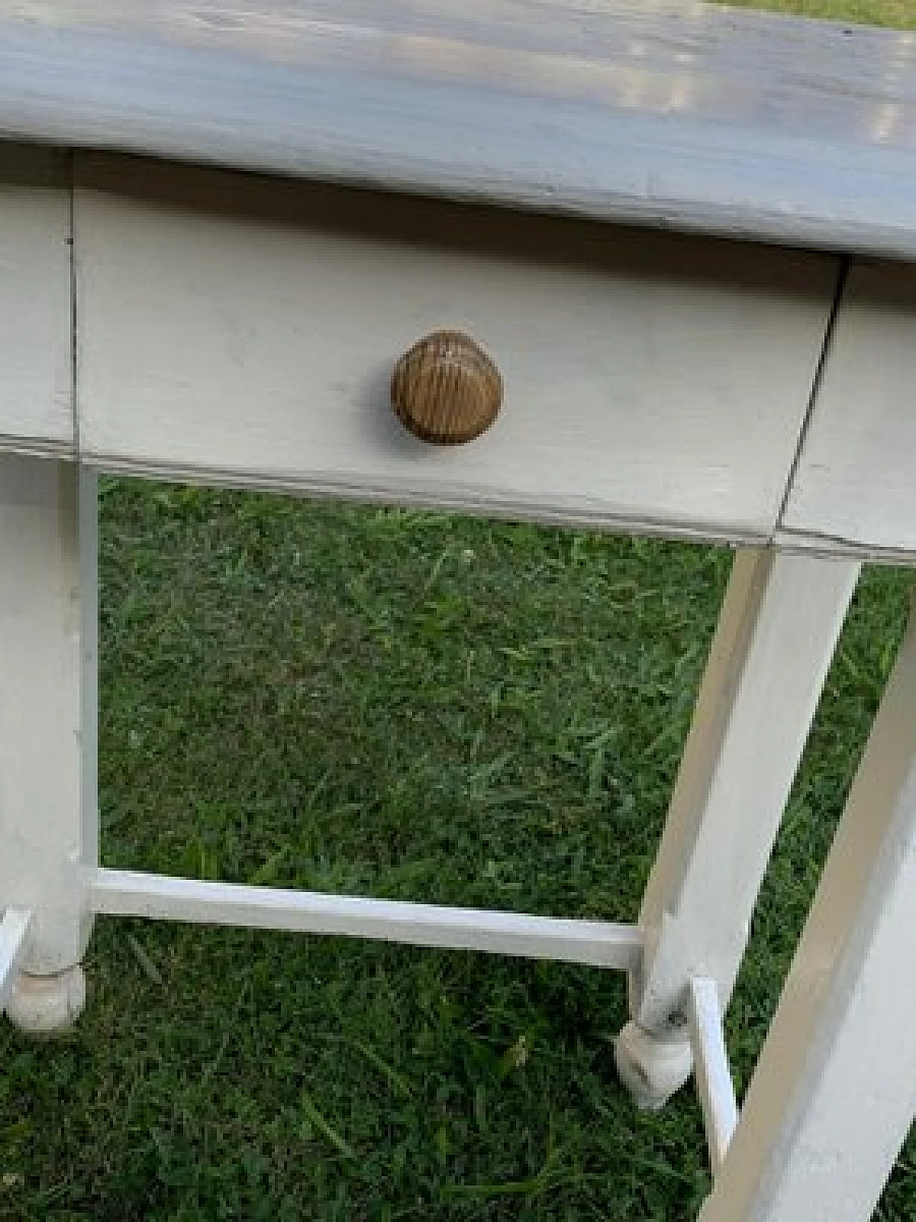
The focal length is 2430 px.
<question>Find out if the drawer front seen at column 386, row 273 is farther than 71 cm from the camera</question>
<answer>Yep.</answer>
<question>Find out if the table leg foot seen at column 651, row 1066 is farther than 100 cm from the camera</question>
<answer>Yep.</answer>
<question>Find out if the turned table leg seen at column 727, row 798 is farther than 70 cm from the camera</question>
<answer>Yep.</answer>
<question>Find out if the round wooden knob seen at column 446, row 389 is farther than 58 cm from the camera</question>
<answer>Yep.</answer>
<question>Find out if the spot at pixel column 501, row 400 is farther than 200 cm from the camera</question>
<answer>Nope.</answer>
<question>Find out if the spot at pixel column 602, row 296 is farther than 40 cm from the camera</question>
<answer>Yep.</answer>
